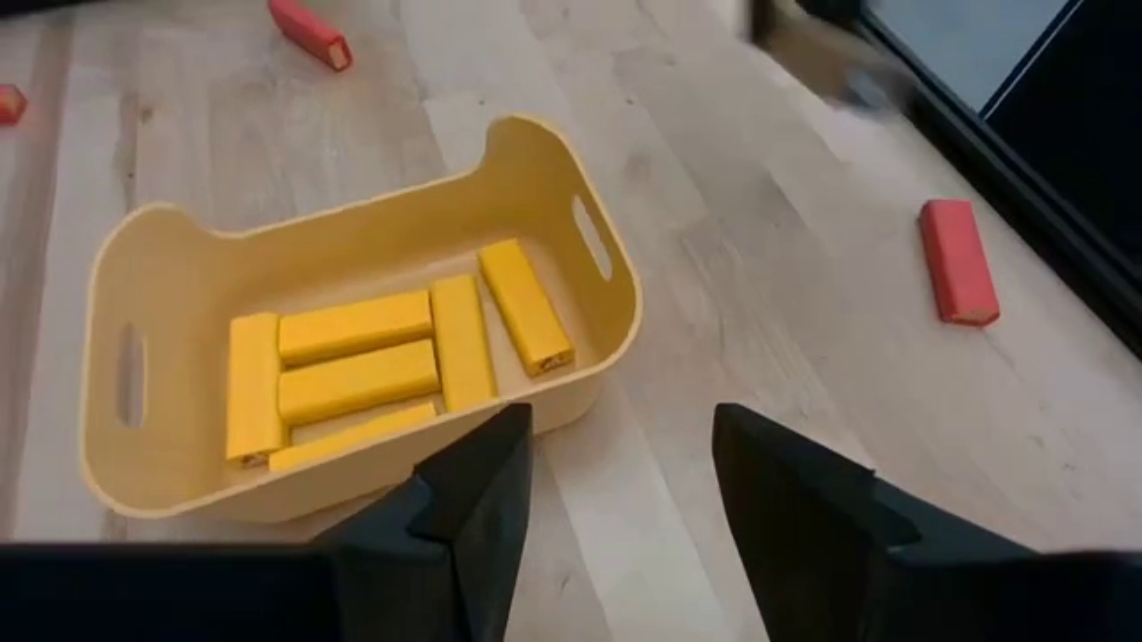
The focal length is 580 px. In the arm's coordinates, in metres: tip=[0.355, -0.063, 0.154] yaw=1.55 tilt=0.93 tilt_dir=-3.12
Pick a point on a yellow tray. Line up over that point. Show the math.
Yellow tray: pixel (357, 357)
Going straight down, the gripper lands at: (620, 566)
Offset right in the picture: about -0.122 m
Offset up in the picture: about 0.090 m
Picture right, in the arm's axes = (cos(yaw), sin(yaw)) = (cos(1.55), sin(1.55)) = (0.021, 1.000)
Picture up, in the arm's axes = (-sin(yaw), cos(yaw)) = (-1.000, 0.021)
Move = offset right * picture right + offset up * picture up = -0.122 * (0.021, 1.000) + 0.090 * (-1.000, 0.021) = (-0.093, -0.120) m
New position = tip + move = (0.355, -0.063) + (-0.093, -0.120) = (0.262, -0.183) m
Length of the move = sqrt((-0.093)^2 + (-0.120)^2) = 0.152 m
Lined up before moving (within 0.02 m)? 0.152 >= 0.02, so no
